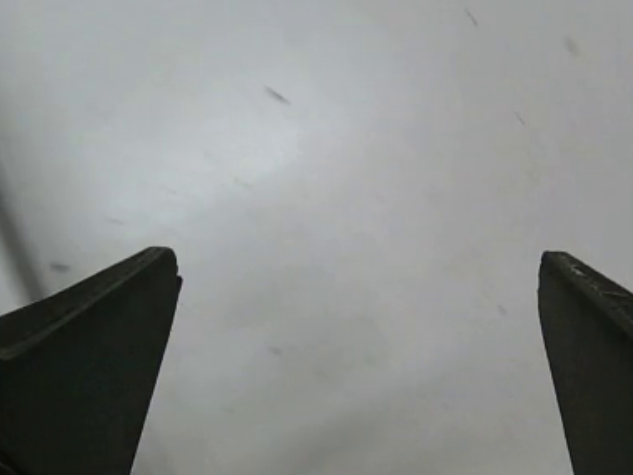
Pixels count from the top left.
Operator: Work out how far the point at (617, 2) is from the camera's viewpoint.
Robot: about 42.9 centimeters
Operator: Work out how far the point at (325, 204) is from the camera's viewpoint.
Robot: about 40.9 centimeters
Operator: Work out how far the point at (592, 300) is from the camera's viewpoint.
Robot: about 10.9 centimeters
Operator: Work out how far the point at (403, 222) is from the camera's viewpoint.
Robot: about 41.2 centimeters
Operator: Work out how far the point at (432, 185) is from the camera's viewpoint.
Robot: about 41.4 centimeters
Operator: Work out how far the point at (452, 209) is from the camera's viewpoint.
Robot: about 41.4 centimeters
